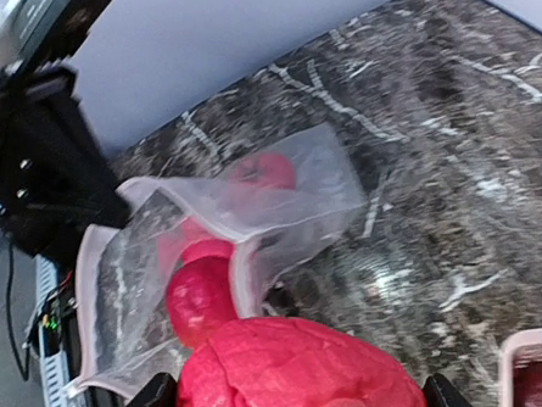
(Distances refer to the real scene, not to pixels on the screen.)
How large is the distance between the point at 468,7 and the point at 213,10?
1.333ft

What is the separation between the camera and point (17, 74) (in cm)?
19.0

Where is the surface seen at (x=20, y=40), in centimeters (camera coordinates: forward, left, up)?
(16.4, 12.1, 7.5)

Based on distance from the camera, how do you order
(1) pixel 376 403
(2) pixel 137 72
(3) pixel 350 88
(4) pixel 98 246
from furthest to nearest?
(2) pixel 137 72
(3) pixel 350 88
(4) pixel 98 246
(1) pixel 376 403

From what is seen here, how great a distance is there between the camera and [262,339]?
3.35 inches

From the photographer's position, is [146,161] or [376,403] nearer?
[376,403]

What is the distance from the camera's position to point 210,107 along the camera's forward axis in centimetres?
64.5

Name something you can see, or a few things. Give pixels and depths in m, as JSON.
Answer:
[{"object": "big red toy fruit", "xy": [300, 397], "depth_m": 0.068}]

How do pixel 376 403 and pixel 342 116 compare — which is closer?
pixel 376 403

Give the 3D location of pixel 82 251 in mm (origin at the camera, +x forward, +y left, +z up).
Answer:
(234, 114, -30)

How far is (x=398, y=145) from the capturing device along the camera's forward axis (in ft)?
1.532

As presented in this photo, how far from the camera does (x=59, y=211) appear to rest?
213 millimetres

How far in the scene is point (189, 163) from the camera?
58.5 centimetres

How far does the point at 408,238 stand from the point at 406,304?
0.069 meters

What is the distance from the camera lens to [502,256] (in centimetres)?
35.0

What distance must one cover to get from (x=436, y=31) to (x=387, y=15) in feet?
0.330

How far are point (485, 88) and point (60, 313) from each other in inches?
25.08

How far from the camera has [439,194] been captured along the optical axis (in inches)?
16.26
